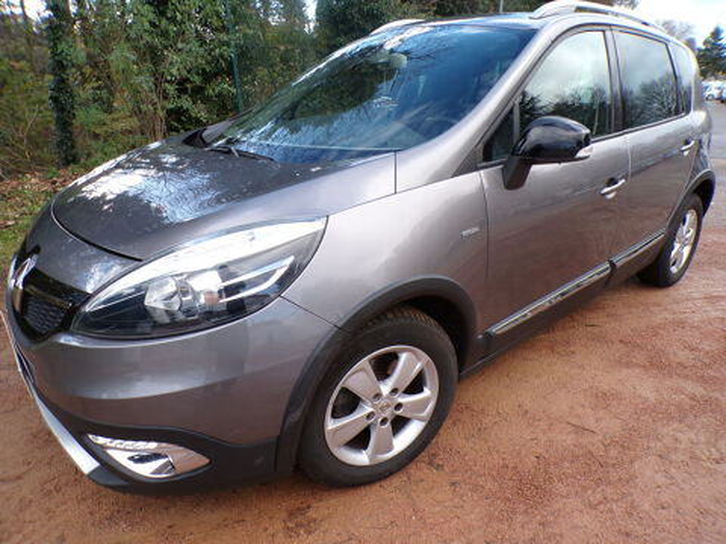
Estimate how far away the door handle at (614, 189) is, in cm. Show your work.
Edges: (623, 177), (604, 197)
True size ≈ 12.4 cm
Apparent size = √((623 − 604)² + (197 − 177)²) = 28 px
Focal length ≈ 500 px
Depth = focal length × true size / apparent size = 500 × 12.4 / 28 = 221.4 cm
